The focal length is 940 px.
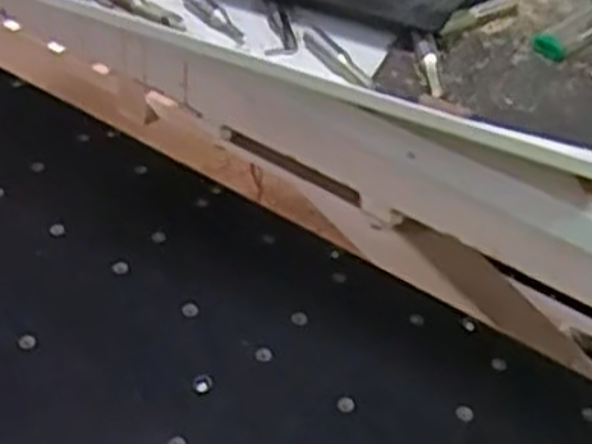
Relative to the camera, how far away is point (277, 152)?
120.6cm

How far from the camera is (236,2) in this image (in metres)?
0.630

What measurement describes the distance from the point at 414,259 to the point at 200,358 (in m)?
0.597

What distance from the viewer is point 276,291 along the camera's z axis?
735 millimetres

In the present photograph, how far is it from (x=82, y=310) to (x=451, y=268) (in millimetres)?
641

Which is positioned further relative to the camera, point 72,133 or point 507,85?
point 72,133

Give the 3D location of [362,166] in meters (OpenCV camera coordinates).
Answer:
(0.085, -0.070, 1.179)

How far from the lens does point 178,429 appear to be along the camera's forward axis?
0.638 m

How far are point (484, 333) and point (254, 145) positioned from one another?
1.875 feet

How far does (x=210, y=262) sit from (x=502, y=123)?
12.44 inches

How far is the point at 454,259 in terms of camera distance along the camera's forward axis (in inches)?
48.63

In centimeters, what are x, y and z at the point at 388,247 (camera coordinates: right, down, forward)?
(12.0, 3.2, 121.2)

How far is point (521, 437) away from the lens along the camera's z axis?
2.127ft

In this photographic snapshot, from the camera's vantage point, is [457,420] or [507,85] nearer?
[507,85]

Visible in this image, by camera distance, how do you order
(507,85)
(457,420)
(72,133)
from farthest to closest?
(72,133) > (457,420) > (507,85)

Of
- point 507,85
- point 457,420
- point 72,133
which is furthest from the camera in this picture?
point 72,133

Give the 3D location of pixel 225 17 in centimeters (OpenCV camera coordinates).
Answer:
(-4.5, -13.1, 59.5)

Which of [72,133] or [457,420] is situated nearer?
[457,420]

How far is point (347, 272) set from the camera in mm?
756

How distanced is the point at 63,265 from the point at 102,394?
13.6cm

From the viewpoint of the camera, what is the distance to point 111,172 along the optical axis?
0.832 meters

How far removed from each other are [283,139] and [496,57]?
0.641 m

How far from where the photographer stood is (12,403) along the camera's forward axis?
658 millimetres
